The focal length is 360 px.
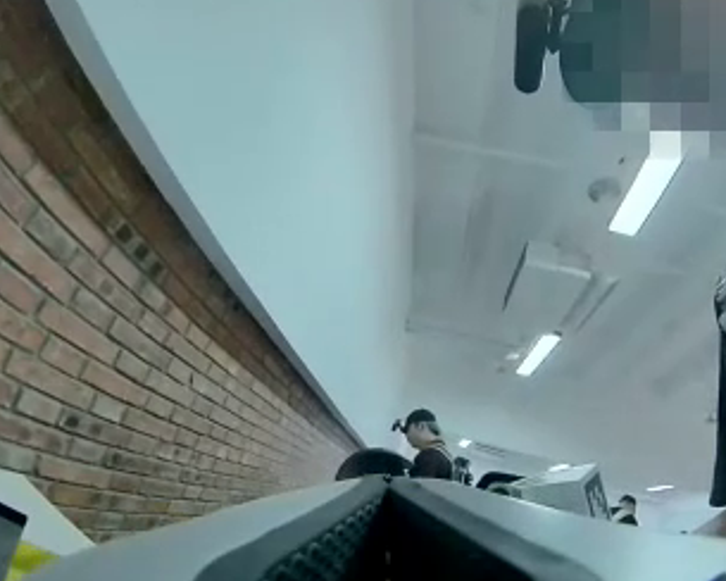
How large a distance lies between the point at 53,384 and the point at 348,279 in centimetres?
141.7

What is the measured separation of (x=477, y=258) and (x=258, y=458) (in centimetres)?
255.5

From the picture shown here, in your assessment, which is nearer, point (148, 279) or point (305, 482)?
point (148, 279)

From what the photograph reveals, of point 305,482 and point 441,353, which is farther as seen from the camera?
point 441,353

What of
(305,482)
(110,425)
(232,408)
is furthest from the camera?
(305,482)

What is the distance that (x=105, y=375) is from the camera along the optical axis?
75.7 centimetres

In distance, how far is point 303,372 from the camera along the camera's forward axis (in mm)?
1726

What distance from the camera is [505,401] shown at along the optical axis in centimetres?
509.8

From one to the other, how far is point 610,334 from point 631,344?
1.053 feet

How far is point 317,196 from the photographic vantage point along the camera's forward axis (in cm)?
132.1

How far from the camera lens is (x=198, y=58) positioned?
62.6 centimetres

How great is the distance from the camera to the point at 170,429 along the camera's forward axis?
1.00 metres

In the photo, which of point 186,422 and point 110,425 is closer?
point 110,425

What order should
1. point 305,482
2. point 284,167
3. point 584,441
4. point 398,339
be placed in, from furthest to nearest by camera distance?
1. point 584,441
2. point 398,339
3. point 305,482
4. point 284,167

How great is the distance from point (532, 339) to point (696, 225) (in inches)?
77.89

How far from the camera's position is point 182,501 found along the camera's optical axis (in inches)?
42.76

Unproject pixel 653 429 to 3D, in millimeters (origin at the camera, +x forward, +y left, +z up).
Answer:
(4529, -4613, -2223)

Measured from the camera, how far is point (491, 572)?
0.06 metres

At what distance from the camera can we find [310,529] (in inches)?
2.97

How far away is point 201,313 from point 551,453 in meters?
5.48

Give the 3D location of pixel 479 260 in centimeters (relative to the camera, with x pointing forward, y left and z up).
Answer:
(328.4, -109.8, 28.5)

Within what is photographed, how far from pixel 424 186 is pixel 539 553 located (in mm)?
2915

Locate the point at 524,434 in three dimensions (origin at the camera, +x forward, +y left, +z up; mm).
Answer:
(4814, -2388, -2143)
